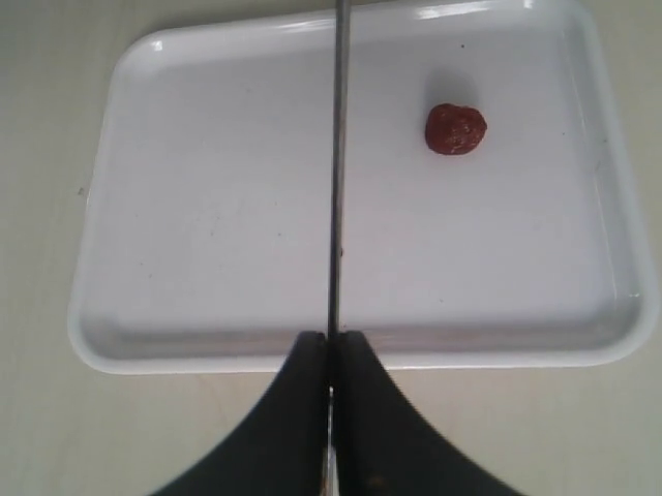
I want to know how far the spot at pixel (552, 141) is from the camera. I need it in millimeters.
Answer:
245
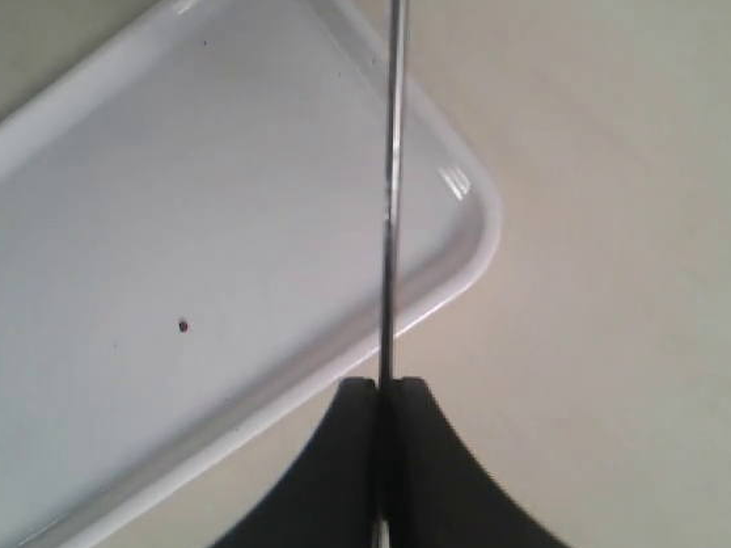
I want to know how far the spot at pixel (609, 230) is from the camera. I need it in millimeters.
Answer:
215
